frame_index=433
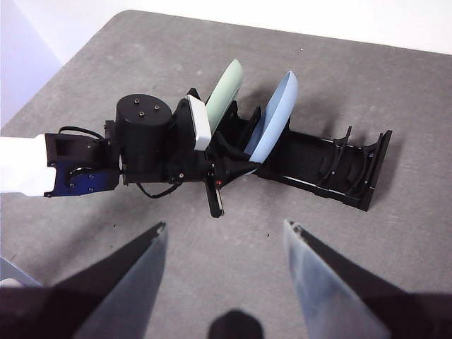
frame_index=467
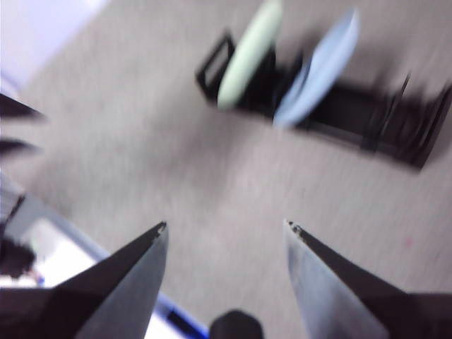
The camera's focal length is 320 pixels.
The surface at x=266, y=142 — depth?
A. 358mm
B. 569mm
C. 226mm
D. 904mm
B. 569mm
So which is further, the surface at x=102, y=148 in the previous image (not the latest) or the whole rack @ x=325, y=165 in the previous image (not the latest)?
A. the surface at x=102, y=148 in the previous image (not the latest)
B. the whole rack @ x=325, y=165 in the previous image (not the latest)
B. the whole rack @ x=325, y=165 in the previous image (not the latest)
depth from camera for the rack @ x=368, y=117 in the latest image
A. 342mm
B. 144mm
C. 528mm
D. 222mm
C. 528mm
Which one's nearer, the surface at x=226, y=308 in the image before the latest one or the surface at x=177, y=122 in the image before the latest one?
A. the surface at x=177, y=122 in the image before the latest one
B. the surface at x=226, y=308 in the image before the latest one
A. the surface at x=177, y=122 in the image before the latest one
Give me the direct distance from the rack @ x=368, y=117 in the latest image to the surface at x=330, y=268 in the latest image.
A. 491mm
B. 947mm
A. 491mm
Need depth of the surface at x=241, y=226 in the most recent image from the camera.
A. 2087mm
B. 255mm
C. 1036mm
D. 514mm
D. 514mm
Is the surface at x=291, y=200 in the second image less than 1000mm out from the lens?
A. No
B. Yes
B. Yes
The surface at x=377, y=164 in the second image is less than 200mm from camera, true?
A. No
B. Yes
A. No
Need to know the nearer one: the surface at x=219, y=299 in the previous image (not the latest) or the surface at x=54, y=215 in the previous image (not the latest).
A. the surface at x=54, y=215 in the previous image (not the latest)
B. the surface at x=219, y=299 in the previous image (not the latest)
B. the surface at x=219, y=299 in the previous image (not the latest)
